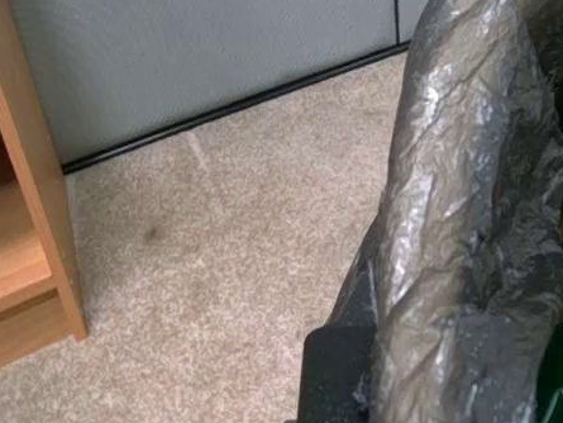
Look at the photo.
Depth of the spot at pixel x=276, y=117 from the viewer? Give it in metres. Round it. about 0.91 metres
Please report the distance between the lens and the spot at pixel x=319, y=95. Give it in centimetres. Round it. about 93 centimetres
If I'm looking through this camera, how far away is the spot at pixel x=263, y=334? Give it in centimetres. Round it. about 61 centimetres
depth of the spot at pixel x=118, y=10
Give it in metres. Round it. about 0.84 metres
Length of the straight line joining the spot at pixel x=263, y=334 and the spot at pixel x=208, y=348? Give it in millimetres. about 55 millimetres
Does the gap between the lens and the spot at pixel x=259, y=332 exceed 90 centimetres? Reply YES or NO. NO
